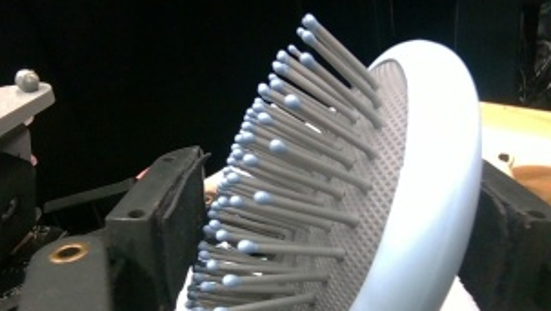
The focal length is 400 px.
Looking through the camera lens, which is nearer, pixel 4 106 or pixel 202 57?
pixel 4 106

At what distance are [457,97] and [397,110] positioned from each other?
0.010 m

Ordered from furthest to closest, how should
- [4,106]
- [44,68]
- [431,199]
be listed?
1. [44,68]
2. [4,106]
3. [431,199]

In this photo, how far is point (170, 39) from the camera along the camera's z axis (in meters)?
1.115

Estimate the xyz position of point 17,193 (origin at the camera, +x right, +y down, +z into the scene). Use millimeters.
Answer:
(-72, 11, 110)

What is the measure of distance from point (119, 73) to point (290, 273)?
110.3cm

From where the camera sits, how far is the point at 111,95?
107.1cm

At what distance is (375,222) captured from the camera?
0.065 m

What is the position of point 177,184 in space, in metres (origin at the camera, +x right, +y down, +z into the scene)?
(-0.021, 0.006, 0.086)

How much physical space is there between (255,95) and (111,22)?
489 mm

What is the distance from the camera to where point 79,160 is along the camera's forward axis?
3.510 feet

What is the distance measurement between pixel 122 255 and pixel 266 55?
51.03 inches

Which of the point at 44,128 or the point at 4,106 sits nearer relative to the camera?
the point at 4,106

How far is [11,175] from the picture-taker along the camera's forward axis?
10.7 cm

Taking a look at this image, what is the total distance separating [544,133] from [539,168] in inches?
8.75

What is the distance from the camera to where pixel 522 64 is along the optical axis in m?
1.582

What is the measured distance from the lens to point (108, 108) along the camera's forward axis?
1075mm

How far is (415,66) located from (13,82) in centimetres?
110.0

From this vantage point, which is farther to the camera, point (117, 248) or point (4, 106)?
point (4, 106)

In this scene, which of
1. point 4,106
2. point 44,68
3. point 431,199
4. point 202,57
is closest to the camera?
point 431,199

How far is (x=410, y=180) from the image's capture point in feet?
0.205

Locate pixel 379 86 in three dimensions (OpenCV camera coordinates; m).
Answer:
(0.021, -0.014, 0.078)

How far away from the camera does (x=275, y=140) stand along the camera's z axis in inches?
3.00
